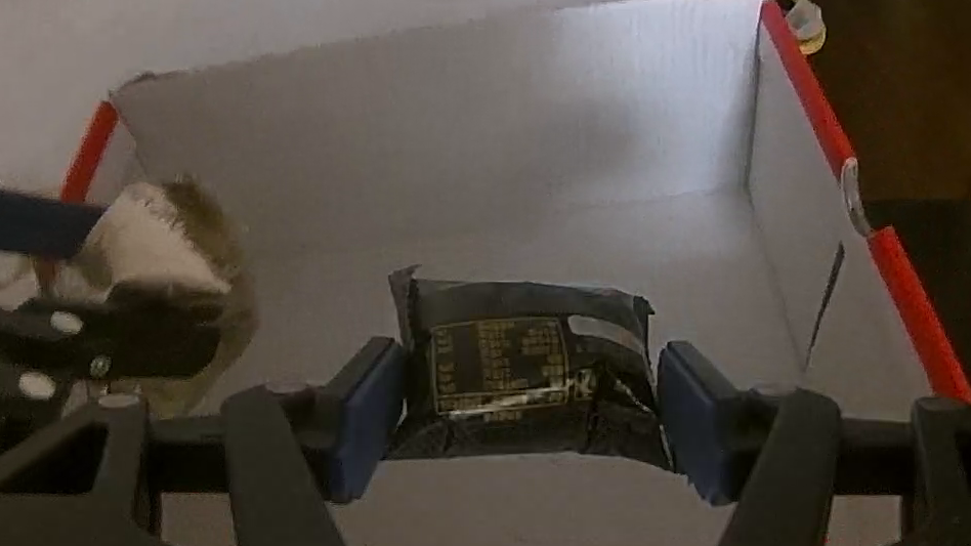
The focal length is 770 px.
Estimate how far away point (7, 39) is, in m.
0.574
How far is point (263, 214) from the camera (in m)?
0.339
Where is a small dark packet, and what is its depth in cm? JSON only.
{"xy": [513, 367], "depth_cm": 14.4}
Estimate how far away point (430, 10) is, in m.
0.499
